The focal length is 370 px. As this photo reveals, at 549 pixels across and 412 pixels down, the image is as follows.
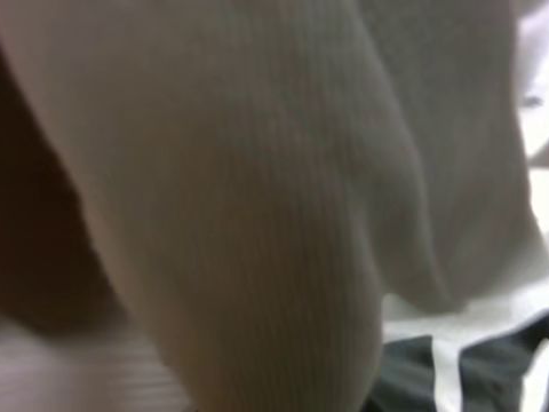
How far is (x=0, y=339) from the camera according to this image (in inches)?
3.70

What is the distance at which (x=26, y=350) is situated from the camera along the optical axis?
0.320 ft

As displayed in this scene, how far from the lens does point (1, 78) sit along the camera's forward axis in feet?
0.25

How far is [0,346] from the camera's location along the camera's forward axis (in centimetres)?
9.5

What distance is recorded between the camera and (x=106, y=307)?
0.10 metres

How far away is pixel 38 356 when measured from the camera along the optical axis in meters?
0.10

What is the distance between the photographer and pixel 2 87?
7.8cm

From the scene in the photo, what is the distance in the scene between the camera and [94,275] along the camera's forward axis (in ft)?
0.32

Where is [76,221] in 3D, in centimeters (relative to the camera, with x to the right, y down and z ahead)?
(-4.8, 0.4, 9.2)

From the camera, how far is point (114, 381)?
0.11 metres

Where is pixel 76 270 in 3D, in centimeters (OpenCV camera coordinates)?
(-5.0, 1.6, 9.6)

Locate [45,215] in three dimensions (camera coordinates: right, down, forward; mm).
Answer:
(-54, 2, 89)
